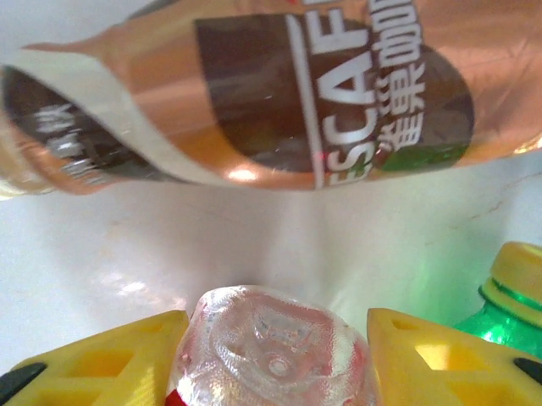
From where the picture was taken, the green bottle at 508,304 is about 4.1 inches away.
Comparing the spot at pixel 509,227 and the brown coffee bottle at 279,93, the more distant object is the spot at pixel 509,227.
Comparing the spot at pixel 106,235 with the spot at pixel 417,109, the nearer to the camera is the spot at pixel 417,109.
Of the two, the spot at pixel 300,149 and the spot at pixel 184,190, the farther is the spot at pixel 184,190.
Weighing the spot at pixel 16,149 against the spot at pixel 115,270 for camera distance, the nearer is the spot at pixel 16,149.
